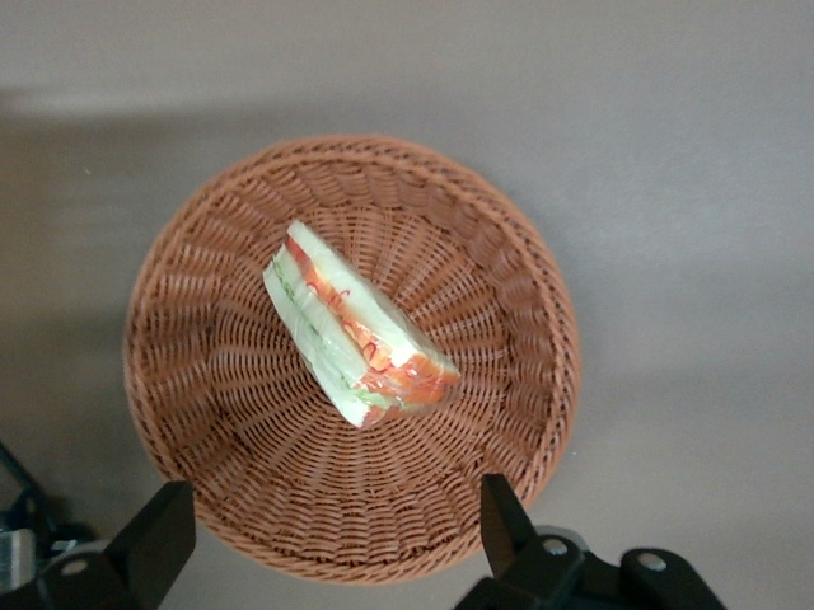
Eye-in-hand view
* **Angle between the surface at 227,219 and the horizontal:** 62°
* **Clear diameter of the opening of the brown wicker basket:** 27.3 centimeters
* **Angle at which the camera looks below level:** 83°
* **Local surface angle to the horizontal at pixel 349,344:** 42°
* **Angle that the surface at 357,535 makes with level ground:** 55°
